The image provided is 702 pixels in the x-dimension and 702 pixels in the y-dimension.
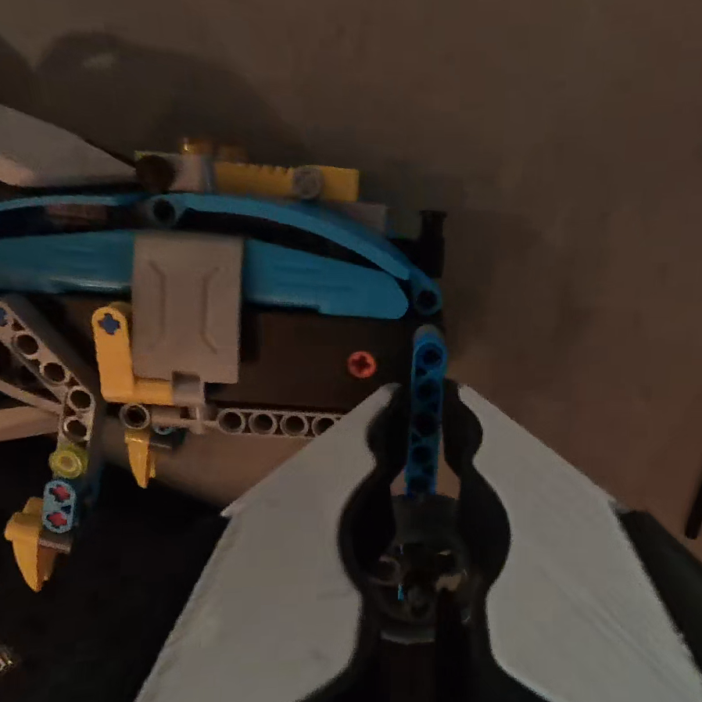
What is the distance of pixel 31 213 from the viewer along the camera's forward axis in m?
0.16

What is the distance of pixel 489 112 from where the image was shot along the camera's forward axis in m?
0.19

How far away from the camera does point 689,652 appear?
0.06m

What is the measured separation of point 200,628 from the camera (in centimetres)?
7.5

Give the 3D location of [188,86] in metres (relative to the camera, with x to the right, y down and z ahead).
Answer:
(-0.044, -0.074, 0.208)

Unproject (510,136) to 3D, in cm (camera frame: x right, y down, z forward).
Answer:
(4.9, -6.0, 19.1)

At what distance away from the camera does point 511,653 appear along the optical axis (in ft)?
0.22

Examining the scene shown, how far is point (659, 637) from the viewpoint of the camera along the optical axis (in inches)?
2.59

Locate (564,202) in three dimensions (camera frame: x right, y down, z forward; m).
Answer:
(0.066, -0.043, 0.192)

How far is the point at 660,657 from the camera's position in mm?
64

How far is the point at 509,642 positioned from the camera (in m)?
0.07

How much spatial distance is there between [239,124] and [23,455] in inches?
5.69

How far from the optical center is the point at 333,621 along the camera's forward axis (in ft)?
0.24
